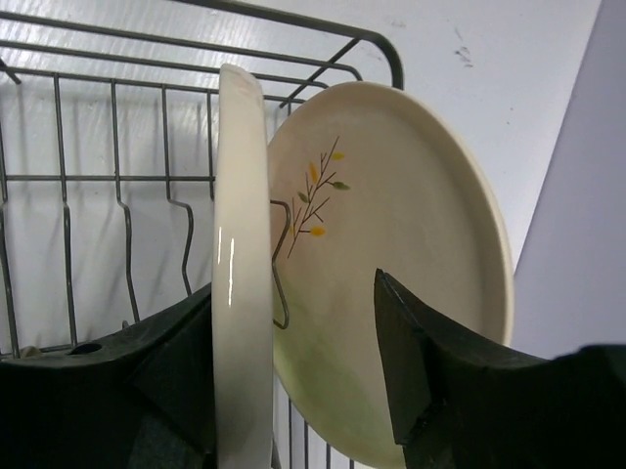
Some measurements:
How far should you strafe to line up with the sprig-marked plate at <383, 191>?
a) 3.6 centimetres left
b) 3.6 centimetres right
b

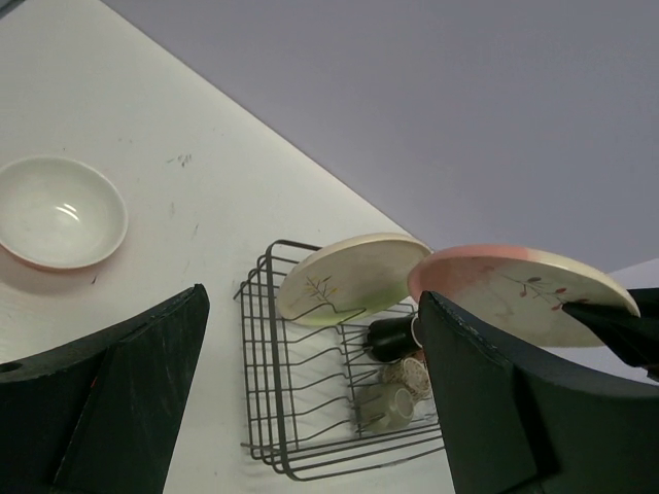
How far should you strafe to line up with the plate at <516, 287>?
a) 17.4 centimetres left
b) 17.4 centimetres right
b

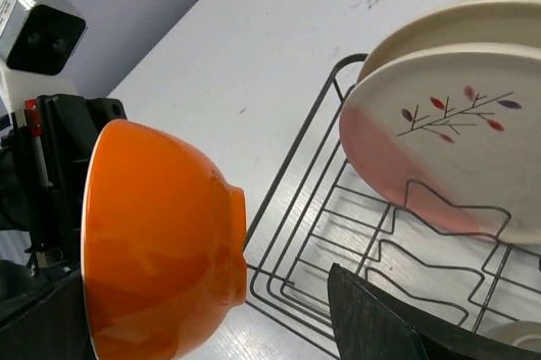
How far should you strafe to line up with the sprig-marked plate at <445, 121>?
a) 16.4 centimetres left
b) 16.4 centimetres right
b

